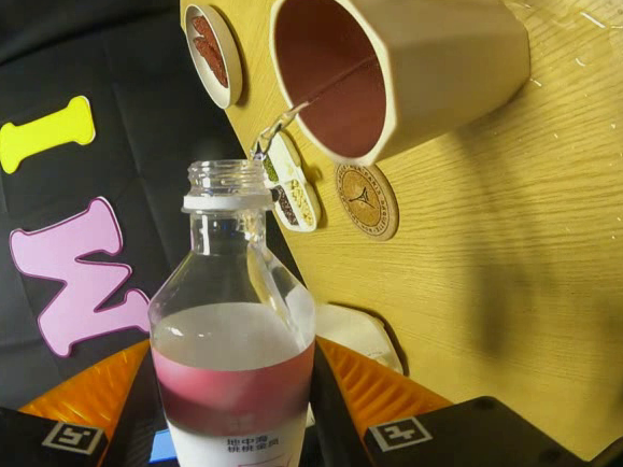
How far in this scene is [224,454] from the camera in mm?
107

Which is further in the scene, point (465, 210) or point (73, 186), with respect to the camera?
point (73, 186)

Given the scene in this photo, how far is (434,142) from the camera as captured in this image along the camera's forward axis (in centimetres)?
21.8

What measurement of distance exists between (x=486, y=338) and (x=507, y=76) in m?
0.22

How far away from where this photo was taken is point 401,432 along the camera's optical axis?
7.7 cm

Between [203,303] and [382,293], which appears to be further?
[382,293]

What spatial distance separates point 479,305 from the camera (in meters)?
0.24

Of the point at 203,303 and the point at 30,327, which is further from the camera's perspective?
the point at 30,327

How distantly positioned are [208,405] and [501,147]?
0.19 m

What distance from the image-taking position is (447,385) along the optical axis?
32.1cm

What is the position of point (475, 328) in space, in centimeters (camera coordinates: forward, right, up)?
(25.4, 13.5, -8.9)

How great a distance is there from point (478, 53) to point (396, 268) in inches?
10.44

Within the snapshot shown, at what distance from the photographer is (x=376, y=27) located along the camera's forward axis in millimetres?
81

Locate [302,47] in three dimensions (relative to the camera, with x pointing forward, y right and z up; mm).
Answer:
(140, 0, 96)

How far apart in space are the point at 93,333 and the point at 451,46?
81.1 cm

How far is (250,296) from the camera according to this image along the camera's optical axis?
110 mm

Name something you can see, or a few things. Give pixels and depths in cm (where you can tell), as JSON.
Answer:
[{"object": "round brown coaster", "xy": [367, 200], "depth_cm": 32.9}, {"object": "wooden table", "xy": [564, 229]}, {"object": "clear bottle", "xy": [232, 337]}, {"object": "beige cup", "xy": [402, 62], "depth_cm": 8.6}, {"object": "small white-rimmed dish", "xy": [214, 55]}]

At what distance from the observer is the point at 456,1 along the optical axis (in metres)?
0.10
